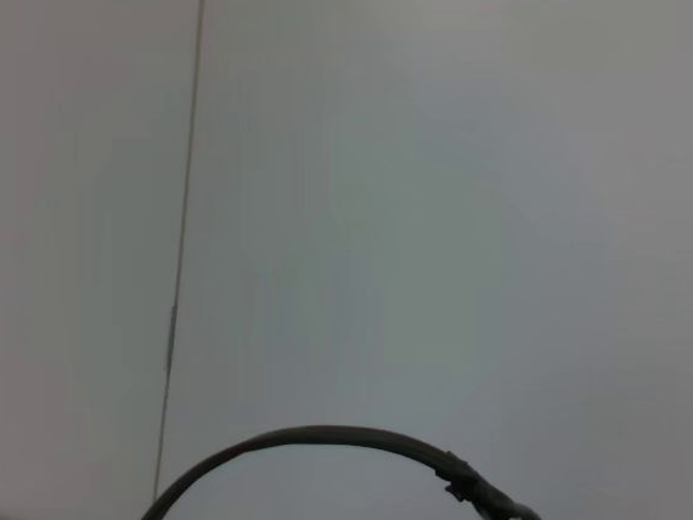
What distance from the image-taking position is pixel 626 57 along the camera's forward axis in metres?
0.41

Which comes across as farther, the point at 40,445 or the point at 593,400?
the point at 40,445

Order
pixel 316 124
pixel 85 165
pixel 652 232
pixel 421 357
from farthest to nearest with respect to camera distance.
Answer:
pixel 85 165 → pixel 316 124 → pixel 421 357 → pixel 652 232

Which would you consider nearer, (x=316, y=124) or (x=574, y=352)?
(x=574, y=352)

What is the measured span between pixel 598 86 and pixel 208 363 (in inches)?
12.77

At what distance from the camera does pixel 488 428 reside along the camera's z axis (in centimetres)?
43.0

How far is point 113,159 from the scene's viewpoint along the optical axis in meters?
0.61

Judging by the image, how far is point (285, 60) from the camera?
526 millimetres

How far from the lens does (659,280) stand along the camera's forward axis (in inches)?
15.34

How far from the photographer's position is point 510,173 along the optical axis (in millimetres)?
436

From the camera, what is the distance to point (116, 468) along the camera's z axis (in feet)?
1.91

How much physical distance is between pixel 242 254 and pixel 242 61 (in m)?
0.14

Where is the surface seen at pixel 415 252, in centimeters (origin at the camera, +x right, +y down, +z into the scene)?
(4.3, -0.5, 46.3)

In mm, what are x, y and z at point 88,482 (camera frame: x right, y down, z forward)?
(-207, 179, 594)

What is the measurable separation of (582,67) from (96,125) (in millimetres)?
396

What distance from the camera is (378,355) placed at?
0.47 m

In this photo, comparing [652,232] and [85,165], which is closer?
[652,232]

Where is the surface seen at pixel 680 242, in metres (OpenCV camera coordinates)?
(0.174, -0.009, 0.386)

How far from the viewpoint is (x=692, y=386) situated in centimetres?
37.7

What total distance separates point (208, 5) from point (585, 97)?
0.30m

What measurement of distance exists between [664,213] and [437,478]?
20.0 cm

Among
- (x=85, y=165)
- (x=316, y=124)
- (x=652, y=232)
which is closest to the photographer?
(x=652, y=232)

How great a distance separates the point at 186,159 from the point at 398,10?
7.76 inches
